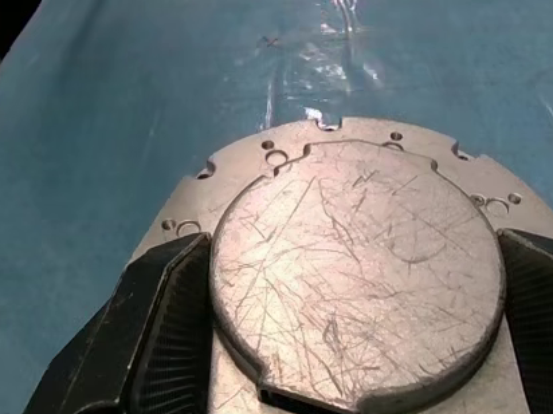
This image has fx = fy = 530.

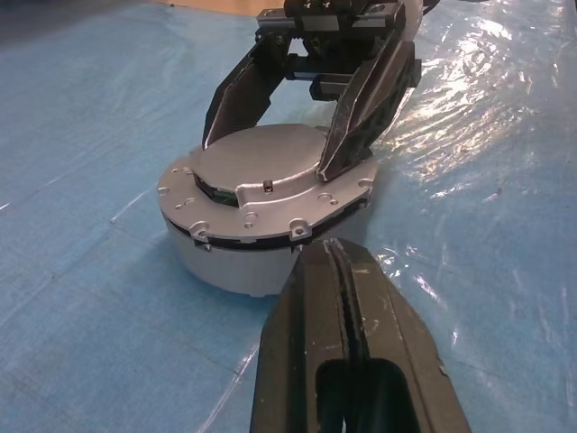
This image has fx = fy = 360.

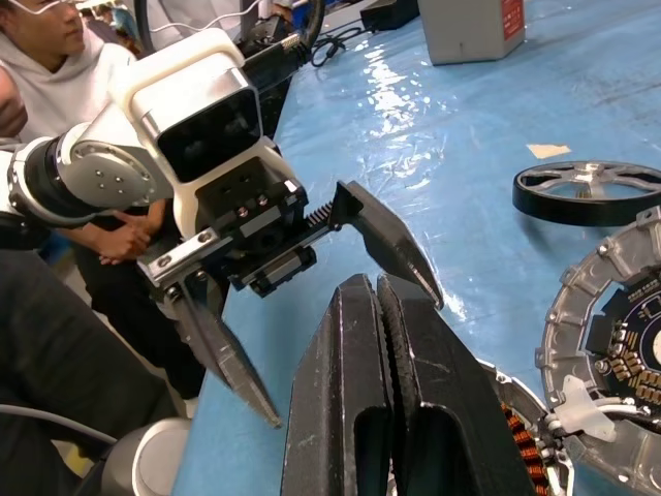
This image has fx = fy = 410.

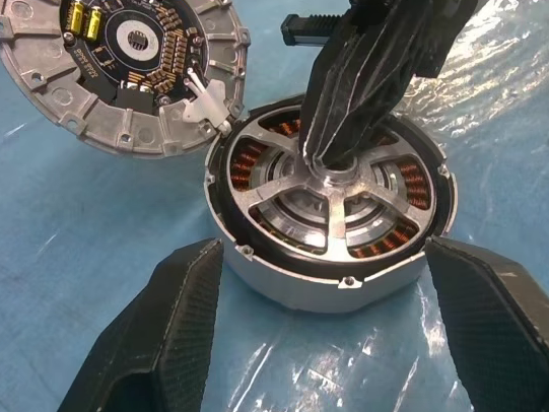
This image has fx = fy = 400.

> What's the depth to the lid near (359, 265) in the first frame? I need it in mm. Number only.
93
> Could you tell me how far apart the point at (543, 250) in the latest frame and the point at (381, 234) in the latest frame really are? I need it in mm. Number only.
91
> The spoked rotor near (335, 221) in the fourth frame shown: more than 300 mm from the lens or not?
No.
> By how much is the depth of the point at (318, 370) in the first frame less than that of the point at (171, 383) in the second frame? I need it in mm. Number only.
50
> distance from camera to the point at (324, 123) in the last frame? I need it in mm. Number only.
140
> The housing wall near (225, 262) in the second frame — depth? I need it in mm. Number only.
130
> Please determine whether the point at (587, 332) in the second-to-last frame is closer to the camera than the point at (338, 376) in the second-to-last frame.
No.
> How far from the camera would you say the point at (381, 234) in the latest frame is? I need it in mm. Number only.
140
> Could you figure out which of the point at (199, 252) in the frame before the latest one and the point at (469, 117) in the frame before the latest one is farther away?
point at (469, 117) in the frame before the latest one
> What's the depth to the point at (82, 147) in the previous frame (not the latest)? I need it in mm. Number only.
242
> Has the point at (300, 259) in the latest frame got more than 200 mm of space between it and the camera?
No.
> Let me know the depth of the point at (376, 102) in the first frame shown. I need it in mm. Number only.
203
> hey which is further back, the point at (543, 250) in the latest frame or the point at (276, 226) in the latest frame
point at (543, 250) in the latest frame
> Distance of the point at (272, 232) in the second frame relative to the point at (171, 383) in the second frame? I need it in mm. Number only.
70
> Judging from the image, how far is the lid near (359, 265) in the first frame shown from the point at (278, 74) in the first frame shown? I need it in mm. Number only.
144
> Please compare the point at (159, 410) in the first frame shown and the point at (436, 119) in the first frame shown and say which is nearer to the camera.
point at (159, 410) in the first frame shown
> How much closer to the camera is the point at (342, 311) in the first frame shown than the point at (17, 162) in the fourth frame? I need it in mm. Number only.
109
